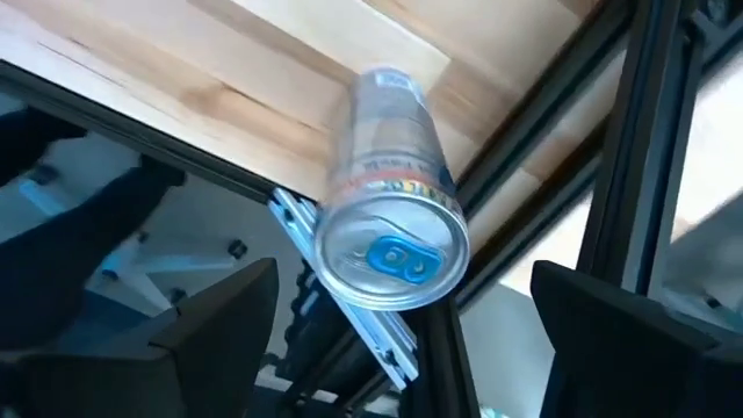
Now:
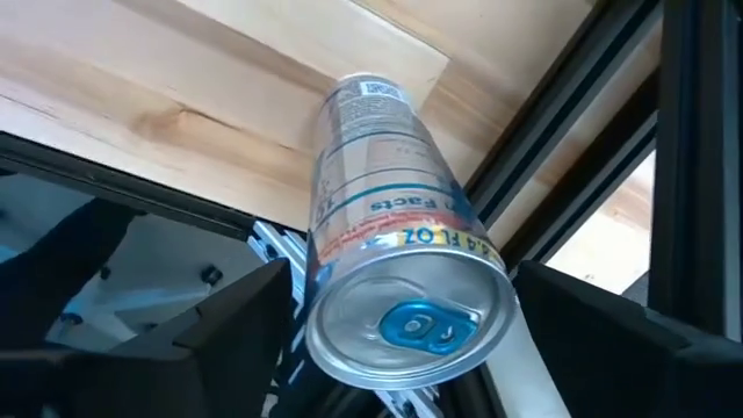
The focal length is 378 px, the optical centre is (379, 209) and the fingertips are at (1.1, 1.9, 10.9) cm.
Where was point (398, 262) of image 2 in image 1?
[381, 204]
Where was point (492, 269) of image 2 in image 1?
[451, 218]
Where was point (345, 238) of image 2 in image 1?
[346, 185]
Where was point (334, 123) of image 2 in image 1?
[353, 106]
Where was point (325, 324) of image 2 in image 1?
[327, 250]
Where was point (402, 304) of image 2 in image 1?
[383, 237]
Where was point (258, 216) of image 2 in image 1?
[279, 184]
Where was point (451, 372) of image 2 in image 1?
[421, 301]
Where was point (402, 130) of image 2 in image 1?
[405, 113]
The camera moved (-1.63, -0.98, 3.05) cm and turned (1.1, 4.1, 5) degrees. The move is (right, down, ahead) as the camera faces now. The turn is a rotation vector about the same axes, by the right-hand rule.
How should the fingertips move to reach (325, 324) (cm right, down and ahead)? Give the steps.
Same point in image 1: (327, 250)
Lens distortion: small
Without the rotation = (327, 250) rotated by (-1.1, -4.1, -5) degrees = (303, 264)
Disparity in y = 264 - 324 = -60 px
Pixels from centre = 264 - 209 = 55 px
Depth = (focal length * move down - pixels from centre * move ahead) / disparity = (378 * (-0.98) - 55 * 3.05) / (-60) = (-370.44 - 167.75) / (-60) = -538.19 / (-60) = 9.0 cm
Right of the camera = (x - centre x) * depth / focal length = (325 - 379) * 9.0 / 378 = -1.3 cm
Down from the camera = (y - centre y) * depth / focal length = (324 - 209) * 9.0 / 378 = 2.7 cm
Offset = (right, down, depth) - fingertips = (-1.3, 2.7, 9.0) - (1.1, 1.9, 10.9) = (-2.4, 0.8, -1.9) cm
Between the fingers? maybe
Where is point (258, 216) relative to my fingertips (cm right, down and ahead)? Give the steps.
Same point in image 1: (279, 184)
Lens distortion: small
Without the rotation = (279, 184) rotated by (-1.1, -4.1, -5) degrees = (248, 201)
Disparity in y = 201 - 216 = -15 px
Pixels from centre = 201 - 209 = -8 px
Depth = (focal length * move down - pixels from centre * move ahead) / disparity = (378 * (-0.98) - (-8) * 3.05) / (-15) = (-370.44 - (-24.4)) / (-15) = -346.04 / (-15) = 23.1 cm
Right of the camera = (x - centre x) * depth / focal length = (258 - 379) * 23.1 / 378 = -7.4 cm
Down from the camera = (y - centre y) * depth / focal length = (216 - 209) * 23.1 / 378 = 0.4 cm
Offset = (right, down, depth) - fingertips = (-7.4, 0.4, 23.1) - (1.1, 1.9, 10.9) = (-8.5, -1.5, 12.2) cm
Between the fingers? no
